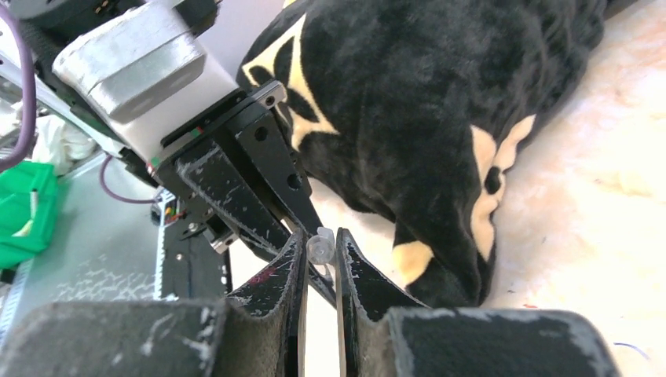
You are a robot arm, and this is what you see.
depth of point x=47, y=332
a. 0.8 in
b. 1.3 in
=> b.
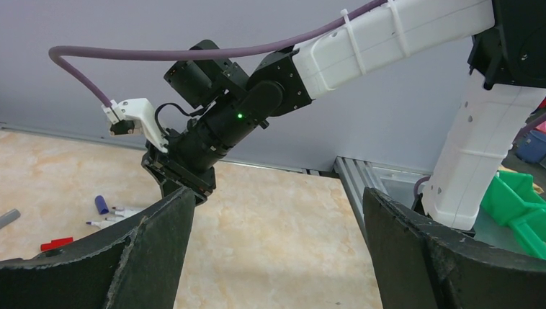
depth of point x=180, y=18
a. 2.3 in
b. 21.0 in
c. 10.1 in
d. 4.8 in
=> b.
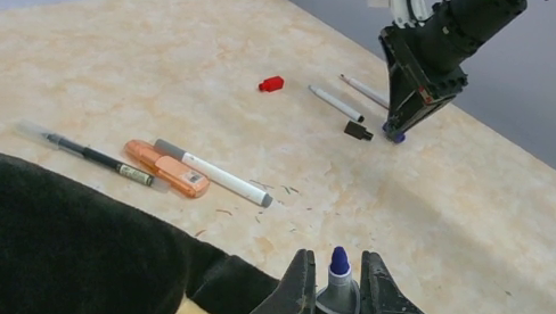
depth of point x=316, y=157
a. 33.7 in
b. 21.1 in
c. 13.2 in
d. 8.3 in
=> b.
